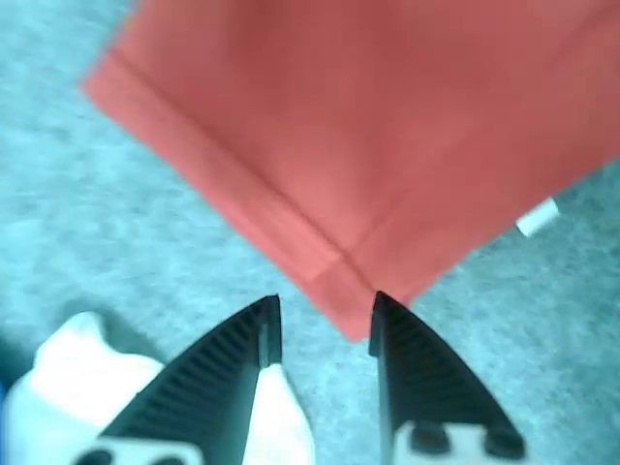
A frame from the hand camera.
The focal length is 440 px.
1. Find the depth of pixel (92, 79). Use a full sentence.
Looking through the camera, pixel (92, 79) is about 15.9cm away.
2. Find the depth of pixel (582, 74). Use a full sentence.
Looking through the camera, pixel (582, 74) is about 14.4cm away.
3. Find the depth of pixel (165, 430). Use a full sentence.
Looking through the camera, pixel (165, 430) is about 8.1cm away.
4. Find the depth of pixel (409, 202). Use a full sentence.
Looking through the camera, pixel (409, 202) is about 16.3cm away.
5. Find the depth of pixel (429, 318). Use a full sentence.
Looking through the camera, pixel (429, 318) is about 17.8cm away.
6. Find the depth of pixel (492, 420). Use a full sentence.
Looking through the camera, pixel (492, 420) is about 8.0cm away.
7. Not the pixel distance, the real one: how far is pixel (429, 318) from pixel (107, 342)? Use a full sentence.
The real-world distance between pixel (429, 318) and pixel (107, 342) is approximately 14.0cm.
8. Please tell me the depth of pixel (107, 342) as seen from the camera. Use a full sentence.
In camera coordinates, pixel (107, 342) has a depth of 19.4cm.
